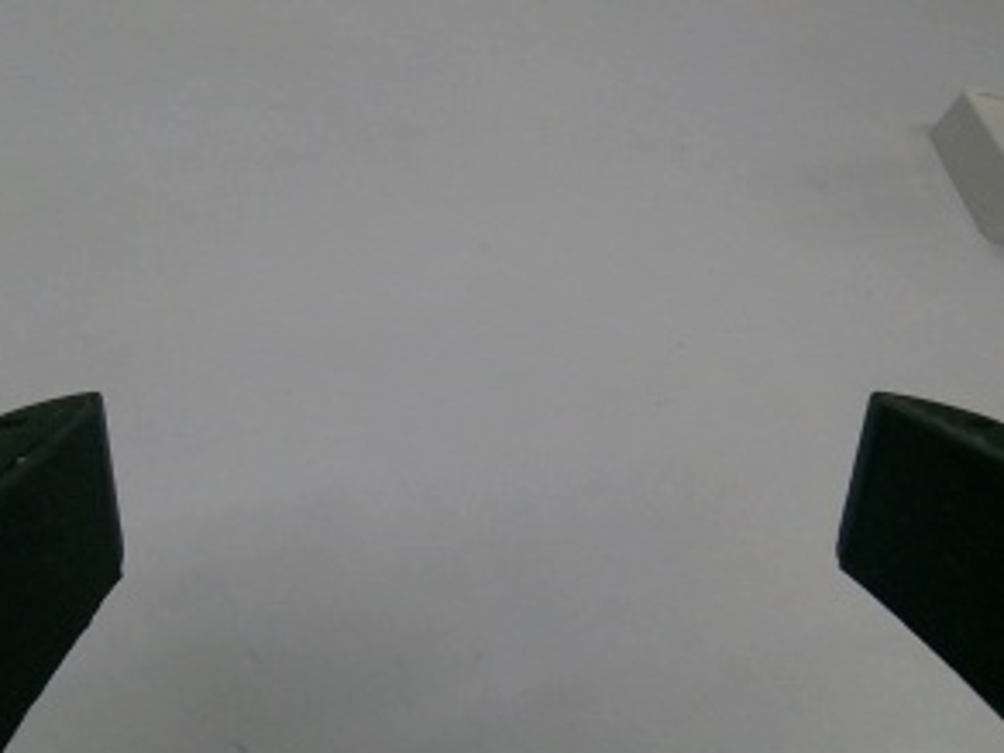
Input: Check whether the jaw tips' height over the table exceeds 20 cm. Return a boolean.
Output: false
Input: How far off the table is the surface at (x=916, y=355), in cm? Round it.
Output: 0 cm
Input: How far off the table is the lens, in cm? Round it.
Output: 16 cm
